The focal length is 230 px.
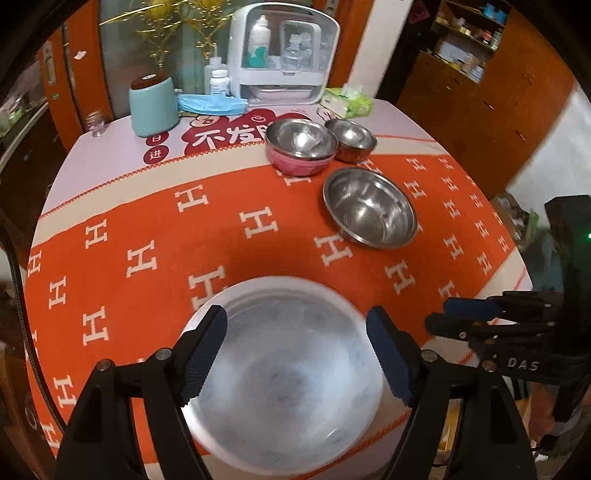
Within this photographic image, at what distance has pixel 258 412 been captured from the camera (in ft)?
0.594

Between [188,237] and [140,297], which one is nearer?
[140,297]

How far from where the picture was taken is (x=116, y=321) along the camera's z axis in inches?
8.01

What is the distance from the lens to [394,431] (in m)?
0.192

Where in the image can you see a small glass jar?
[96,123]

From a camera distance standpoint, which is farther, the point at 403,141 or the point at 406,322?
the point at 403,141

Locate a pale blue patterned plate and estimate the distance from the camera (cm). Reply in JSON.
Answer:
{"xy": [280, 369], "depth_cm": 20.8}

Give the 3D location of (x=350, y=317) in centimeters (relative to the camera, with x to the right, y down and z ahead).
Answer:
(6.4, 7.6, 24.5)

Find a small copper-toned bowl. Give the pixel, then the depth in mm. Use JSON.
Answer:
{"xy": [354, 138], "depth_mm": 413}

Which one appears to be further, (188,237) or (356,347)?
(188,237)

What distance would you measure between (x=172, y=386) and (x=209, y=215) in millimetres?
271

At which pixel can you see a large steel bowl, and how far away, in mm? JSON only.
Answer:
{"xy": [369, 214], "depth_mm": 354}

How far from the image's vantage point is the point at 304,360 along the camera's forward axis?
21.6 cm

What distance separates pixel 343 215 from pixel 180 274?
0.808 ft

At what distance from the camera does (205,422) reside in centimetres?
16.3

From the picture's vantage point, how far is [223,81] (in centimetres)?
41.6

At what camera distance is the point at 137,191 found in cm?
30.2

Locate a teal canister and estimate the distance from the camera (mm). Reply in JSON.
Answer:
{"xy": [153, 105], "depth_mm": 324}

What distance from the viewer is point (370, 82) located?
25.67 inches

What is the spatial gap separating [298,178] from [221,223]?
0.153m

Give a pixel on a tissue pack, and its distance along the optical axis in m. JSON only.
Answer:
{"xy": [347, 103], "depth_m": 0.496}

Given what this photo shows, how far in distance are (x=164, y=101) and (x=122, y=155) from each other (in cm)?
14.4

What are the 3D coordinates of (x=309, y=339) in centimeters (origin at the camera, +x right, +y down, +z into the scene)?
(1.6, 9.4, 22.6)
